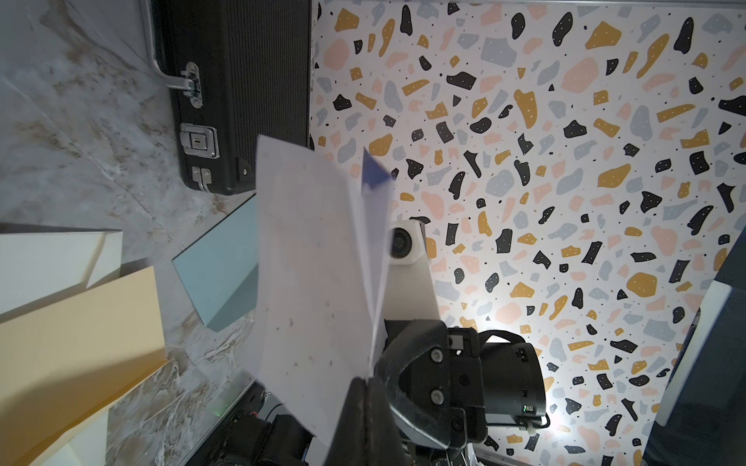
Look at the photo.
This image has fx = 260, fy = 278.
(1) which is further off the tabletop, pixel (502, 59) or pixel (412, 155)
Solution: pixel (502, 59)
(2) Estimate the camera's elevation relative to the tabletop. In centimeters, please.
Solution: 25.8
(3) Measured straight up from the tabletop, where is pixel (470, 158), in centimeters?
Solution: 34.4
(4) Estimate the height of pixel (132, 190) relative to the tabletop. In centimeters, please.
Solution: 0.0
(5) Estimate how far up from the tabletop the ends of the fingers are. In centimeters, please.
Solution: 25.1
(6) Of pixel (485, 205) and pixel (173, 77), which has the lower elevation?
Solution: pixel (173, 77)
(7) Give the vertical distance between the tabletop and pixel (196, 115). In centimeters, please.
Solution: 3.7
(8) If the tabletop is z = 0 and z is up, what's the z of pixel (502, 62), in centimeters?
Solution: 36.4
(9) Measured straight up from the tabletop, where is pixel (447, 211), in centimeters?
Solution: 31.8
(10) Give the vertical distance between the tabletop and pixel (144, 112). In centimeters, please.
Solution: 0.0
